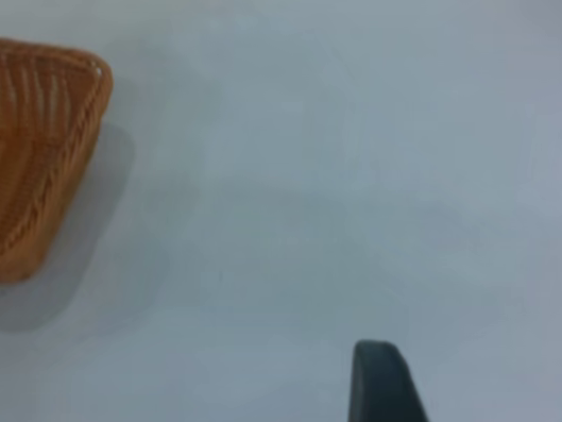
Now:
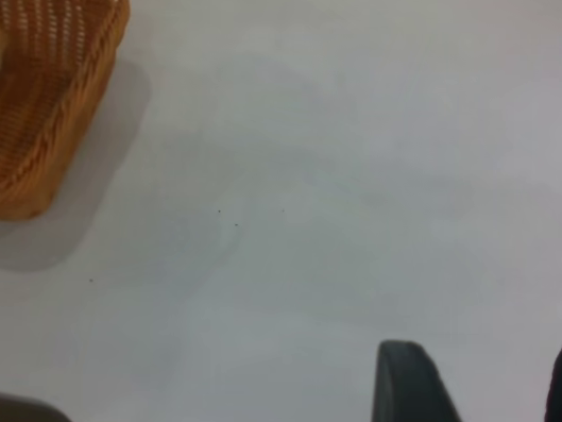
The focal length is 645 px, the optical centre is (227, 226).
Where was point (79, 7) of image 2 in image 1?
[64, 81]
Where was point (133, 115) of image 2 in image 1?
[118, 177]
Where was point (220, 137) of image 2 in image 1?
[201, 195]
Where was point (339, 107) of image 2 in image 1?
[313, 162]
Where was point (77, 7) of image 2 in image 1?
[62, 81]
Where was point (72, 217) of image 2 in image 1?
[63, 277]
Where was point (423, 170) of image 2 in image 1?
[394, 219]
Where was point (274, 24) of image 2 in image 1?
[249, 87]
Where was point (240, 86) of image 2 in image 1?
[219, 146]
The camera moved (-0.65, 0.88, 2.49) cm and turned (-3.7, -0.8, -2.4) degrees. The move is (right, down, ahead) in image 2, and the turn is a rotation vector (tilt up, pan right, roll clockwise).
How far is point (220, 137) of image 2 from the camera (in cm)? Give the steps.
Match in image 1: (201, 195)
Lens distortion: small
With the camera's turn undone = (201, 195) rotated by (3.7, 0.8, 2.4) degrees = (212, 152)
Disparity in y = 152 - 137 = 15 px
Pixels from centre = 152 - 226 = -74 px
Depth = (focal length * move down - pixels from centre * move ahead) / disparity = (645 * 0.88 - (-74) * 2.49) / 15 = (567.6 - (-184.26)) / 15 = 751.86 / 15 = 50.1 cm
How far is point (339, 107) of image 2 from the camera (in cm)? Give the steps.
Match in image 1: (313, 162)
Lens distortion: small
With the camera's turn undone = (313, 162) rotated by (3.7, 0.8, 2.4) degrees = (326, 123)
Disparity in y = 123 - 107 = 16 px
Pixels from centre = 123 - 226 = -103 px
Depth = (focal length * move down - pixels from centre * move ahead) / disparity = (645 * 0.88 - (-103) * 2.49) / 16 = (567.6 - (-256.47)) / 16 = 824.07 / 16 = 51.5 cm
